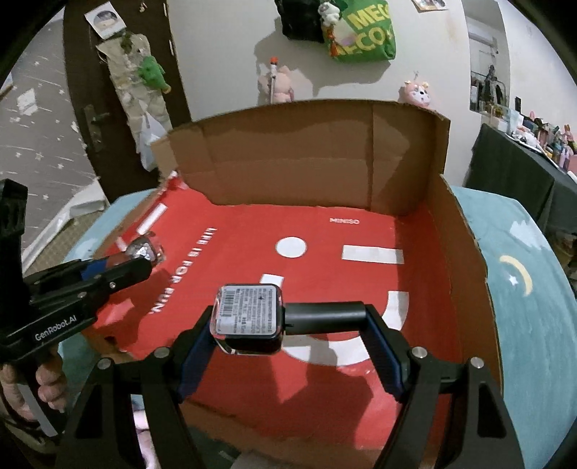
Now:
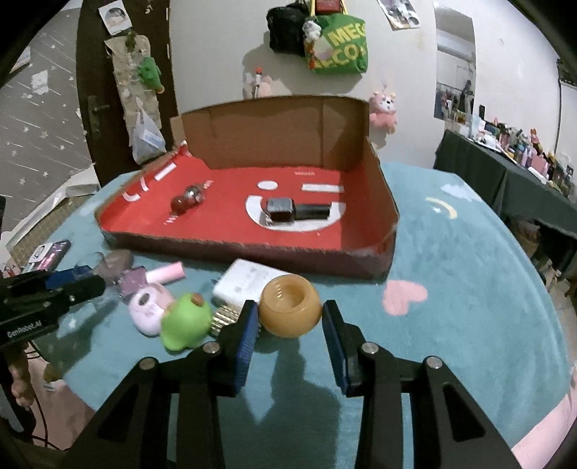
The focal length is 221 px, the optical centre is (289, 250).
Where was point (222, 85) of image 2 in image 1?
[234, 79]
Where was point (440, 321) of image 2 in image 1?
out of view
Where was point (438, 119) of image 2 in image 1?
[474, 111]
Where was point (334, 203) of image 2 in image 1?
[391, 293]
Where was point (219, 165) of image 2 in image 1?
[225, 200]
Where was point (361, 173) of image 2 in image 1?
[429, 230]
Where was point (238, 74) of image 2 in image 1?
[250, 66]
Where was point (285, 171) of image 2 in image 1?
[318, 217]
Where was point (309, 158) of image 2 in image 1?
[351, 196]
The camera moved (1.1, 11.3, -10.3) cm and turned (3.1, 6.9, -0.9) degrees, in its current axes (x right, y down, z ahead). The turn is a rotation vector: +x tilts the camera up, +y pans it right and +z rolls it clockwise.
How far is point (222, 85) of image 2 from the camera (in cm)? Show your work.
In image 1: (234, 79)
Lens distortion: too large to triangulate
Depth ~ 110.4 cm
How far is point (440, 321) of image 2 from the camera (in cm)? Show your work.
In image 1: out of view, so can't triangulate
Depth ~ 15.1 cm
